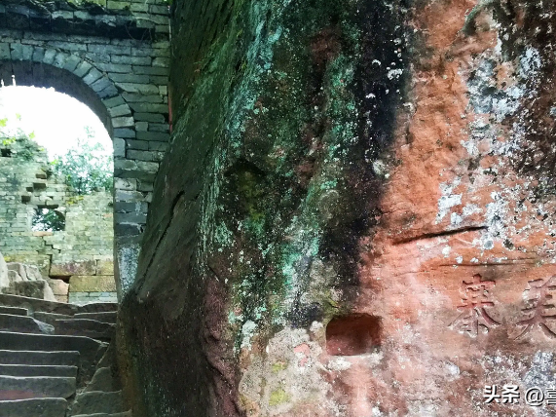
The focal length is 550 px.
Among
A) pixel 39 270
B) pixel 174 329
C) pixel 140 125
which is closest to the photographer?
pixel 174 329

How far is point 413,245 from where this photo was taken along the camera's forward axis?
181 cm

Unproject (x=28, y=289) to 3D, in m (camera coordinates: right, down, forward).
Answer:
(-3.13, 1.02, 6.78)

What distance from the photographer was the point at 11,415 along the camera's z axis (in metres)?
3.42

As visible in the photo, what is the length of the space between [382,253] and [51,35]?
178 inches

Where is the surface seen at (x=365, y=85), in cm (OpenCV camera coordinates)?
(29, -41, 184)

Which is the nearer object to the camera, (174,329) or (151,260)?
(174,329)

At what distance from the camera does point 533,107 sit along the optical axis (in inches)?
69.8

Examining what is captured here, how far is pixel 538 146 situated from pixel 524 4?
46 centimetres

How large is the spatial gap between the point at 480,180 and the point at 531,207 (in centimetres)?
18

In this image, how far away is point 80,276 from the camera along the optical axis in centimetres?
924

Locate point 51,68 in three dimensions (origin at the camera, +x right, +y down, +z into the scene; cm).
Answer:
(-215, -132, 511)

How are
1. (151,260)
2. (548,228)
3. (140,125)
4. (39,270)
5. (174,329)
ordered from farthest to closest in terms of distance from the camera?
(39,270) > (140,125) > (151,260) > (174,329) > (548,228)

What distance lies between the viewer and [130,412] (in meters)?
3.28

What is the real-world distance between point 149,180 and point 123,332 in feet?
5.99

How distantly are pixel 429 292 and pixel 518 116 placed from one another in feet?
2.08

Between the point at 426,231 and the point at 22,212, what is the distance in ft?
33.5

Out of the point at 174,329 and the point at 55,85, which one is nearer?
the point at 174,329

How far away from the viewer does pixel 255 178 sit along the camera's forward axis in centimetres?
184

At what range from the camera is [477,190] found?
178cm

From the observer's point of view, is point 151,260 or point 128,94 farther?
point 128,94

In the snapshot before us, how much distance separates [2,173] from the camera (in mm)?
10642

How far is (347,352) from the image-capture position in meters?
1.80
